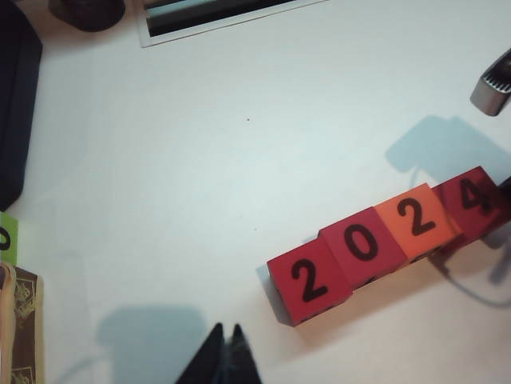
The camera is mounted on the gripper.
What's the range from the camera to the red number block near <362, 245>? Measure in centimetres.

29.2

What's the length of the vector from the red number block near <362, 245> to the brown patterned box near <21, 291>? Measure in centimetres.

29.7

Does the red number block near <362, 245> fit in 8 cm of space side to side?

Yes.

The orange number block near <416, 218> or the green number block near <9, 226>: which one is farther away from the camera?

green number block

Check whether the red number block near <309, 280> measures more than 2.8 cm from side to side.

Yes.

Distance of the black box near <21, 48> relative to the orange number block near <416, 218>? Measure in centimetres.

46.6

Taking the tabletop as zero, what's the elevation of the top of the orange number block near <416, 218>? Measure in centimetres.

4.9

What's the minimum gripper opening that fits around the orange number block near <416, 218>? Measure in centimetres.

5.1

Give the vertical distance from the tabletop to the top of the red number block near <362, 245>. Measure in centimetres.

5.1

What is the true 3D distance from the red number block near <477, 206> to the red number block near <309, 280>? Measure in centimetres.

15.4

